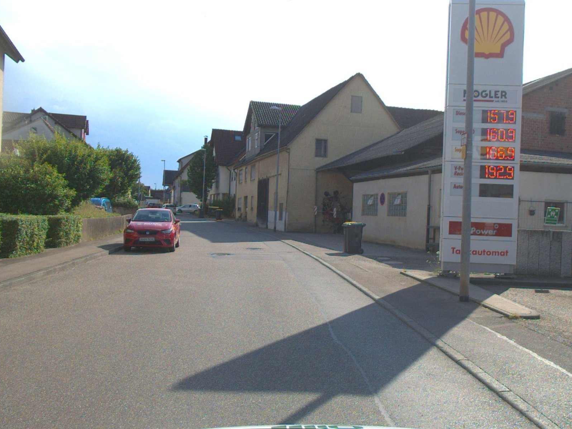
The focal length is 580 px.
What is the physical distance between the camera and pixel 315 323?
776cm

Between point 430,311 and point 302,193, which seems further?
point 302,193

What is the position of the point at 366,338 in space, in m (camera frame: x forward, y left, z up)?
(6.90, -0.96, -1.41)

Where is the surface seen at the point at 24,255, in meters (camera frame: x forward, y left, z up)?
(14.96, 6.78, -1.02)

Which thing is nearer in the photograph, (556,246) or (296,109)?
(556,246)

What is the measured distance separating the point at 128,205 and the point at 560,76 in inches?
1370

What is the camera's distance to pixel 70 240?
1927cm

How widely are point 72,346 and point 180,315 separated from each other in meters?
2.06

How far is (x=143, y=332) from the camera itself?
710 cm

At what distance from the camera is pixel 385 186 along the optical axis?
88.8 feet

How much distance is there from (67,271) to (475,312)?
9.71m

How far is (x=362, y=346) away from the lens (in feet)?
21.3

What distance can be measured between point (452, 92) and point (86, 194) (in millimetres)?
13994

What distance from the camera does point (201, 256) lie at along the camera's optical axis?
1837 centimetres

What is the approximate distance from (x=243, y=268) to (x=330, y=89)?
111 feet

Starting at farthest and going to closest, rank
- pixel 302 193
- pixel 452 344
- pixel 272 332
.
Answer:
pixel 302 193 > pixel 272 332 > pixel 452 344

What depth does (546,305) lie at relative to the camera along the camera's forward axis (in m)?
9.58

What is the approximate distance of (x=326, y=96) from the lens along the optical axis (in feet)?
149

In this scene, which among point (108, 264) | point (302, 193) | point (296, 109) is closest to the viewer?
point (108, 264)

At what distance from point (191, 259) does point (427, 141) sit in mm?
15907

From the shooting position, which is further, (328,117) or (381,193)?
(328,117)

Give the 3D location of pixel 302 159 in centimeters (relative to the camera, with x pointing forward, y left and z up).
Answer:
(4050, -113, 370)

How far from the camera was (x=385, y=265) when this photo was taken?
17573 millimetres
